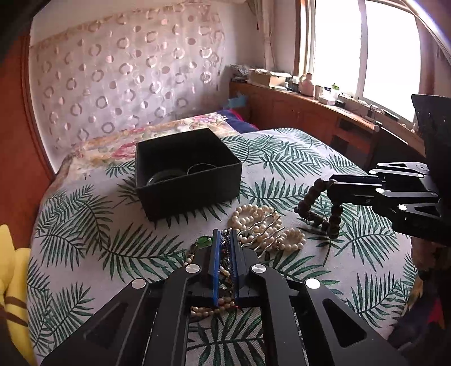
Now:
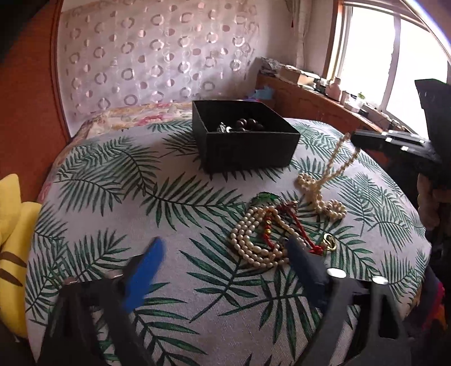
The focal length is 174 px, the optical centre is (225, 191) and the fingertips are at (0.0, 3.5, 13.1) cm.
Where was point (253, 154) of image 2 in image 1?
[191, 196]
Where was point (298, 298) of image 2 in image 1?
[237, 343]
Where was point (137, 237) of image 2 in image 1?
[97, 289]
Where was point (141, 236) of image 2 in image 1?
[101, 289]
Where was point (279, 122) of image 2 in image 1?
[224, 152]
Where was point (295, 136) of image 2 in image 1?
[238, 166]
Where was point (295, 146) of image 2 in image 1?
[241, 174]
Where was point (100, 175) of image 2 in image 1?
[68, 230]
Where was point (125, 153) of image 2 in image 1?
[86, 205]
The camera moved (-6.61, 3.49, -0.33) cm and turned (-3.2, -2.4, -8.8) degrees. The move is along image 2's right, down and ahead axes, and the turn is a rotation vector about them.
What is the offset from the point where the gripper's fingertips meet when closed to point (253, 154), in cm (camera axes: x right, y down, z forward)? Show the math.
Match in image 1: (191, 196)
Lens distortion: small
Corrected for the turn = (191, 196) rotated by (3.2, 2.4, 8.8) degrees = (199, 182)
Disparity in x = 199 - 253 = -54 px
Pixels from centre = 199 - 225 = -26 px
Depth = (focal length * move right - pixels from centre * move ahead) / disparity = (174 * (-6.61) - (-26) * (-0.33)) / (-54) = (-1150.14 - 8.58) / (-54) = -1158.72 / (-54) = 21.5 cm
Right of the camera ~ 3.6 cm
Down from the camera ~ -4.7 cm
From the fingertips = (right, down, depth) - fingertips = (3.6, -4.7, 21.5) - (0.0, 3.5, 13.1) = (3.6, -8.2, 8.4) cm
Would closing now pinch that exact spot? no
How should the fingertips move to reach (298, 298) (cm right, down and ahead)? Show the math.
Match in image 1: (237, 343)
Lens distortion: too large to triangulate
Depth by eye ~ 11.6 cm
Right of the camera ~ 6.1 cm
Down from the camera ~ 9.0 cm
From the fingertips = (right, down, depth) - fingertips = (6.1, 9.0, 11.6) - (0.0, 3.5, 13.1) = (6.1, 5.5, -1.5) cm
Would closing now pinch that exact spot? no
